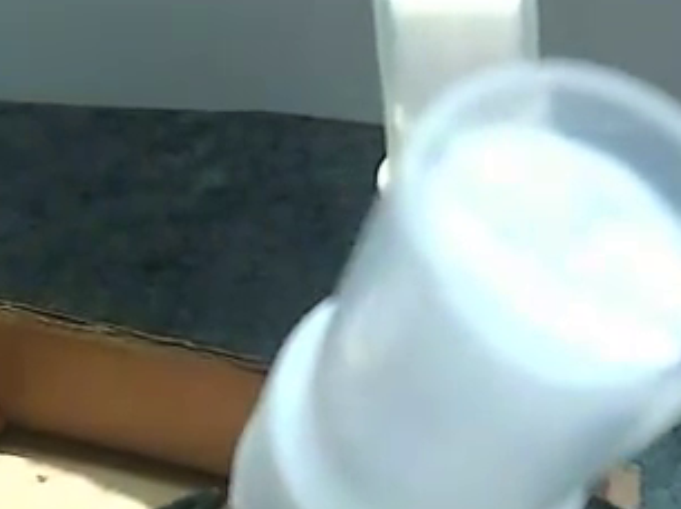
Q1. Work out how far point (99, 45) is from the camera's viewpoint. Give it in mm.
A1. That's 322 mm.

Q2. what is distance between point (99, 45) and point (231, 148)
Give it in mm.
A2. About 52 mm apart.

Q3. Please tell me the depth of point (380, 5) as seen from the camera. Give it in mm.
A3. About 110 mm.

